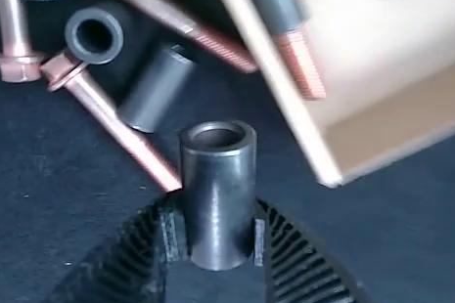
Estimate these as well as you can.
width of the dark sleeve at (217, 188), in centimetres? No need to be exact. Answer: 2 cm
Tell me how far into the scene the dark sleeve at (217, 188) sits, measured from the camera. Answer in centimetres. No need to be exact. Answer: 11 cm
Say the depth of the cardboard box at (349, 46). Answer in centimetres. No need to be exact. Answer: 18 cm
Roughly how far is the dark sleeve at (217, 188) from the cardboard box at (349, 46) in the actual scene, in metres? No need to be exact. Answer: 0.10 m
